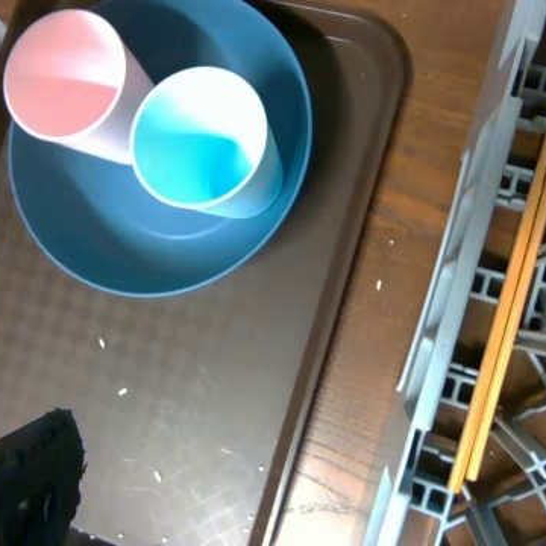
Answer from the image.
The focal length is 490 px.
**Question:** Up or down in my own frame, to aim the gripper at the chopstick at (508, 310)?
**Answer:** down

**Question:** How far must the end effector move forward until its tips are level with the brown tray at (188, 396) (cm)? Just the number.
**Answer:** 19.9

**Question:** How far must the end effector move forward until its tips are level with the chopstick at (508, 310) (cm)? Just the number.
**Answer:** 13.6

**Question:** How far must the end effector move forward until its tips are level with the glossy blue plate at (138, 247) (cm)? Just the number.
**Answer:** 24.8

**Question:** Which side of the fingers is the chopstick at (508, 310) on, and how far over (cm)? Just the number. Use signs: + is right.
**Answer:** 9.3

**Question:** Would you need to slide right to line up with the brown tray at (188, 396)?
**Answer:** nope

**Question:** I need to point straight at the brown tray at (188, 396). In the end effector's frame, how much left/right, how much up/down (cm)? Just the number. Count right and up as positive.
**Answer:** (-8.7, -14.8)

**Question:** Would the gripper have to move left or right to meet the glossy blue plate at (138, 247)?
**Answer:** left

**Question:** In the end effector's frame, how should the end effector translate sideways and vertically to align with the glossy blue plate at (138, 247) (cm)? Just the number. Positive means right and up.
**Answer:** (-12.5, -5.8)

